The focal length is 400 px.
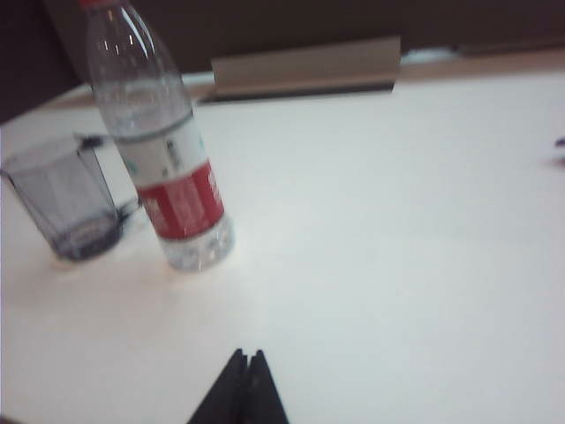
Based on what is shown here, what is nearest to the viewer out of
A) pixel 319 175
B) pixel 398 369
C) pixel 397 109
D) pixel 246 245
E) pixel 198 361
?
pixel 398 369

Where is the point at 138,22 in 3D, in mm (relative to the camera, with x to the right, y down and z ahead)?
(-99, -125, 268)

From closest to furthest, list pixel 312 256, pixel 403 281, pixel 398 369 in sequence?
1. pixel 398 369
2. pixel 403 281
3. pixel 312 256

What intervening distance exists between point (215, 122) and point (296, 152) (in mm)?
213

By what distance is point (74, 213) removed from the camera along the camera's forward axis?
1.234ft

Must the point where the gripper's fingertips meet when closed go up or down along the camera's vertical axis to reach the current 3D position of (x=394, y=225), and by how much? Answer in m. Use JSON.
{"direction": "up", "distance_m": 0.024}

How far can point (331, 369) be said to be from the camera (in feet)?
0.818

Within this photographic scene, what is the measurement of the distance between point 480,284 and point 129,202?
35.8 centimetres

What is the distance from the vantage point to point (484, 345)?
0.794ft

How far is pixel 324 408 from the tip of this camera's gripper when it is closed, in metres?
0.157

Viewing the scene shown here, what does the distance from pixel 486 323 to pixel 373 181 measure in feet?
0.640

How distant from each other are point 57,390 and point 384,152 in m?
0.381

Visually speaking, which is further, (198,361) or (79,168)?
(79,168)

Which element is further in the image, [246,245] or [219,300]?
[246,245]

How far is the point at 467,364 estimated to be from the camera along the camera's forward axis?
23.5 cm

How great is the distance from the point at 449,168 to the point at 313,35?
1.430 feet

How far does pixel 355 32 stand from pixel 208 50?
0.300 meters

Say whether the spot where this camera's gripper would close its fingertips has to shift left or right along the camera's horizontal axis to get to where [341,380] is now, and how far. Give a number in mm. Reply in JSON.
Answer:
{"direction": "right", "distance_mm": 41}

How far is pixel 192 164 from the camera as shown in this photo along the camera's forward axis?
0.311 m

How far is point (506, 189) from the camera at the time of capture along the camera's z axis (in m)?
0.362

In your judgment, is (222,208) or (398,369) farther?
(222,208)

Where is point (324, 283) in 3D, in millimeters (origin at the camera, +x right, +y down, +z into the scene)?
(29, 56, 311)

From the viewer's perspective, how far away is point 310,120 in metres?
0.590

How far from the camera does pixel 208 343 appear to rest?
0.935 ft

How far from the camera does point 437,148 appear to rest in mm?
446

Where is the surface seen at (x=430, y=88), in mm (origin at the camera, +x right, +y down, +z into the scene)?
(210, -180, 594)

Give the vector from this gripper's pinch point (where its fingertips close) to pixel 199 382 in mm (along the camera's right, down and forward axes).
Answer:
(-48, 74, 165)
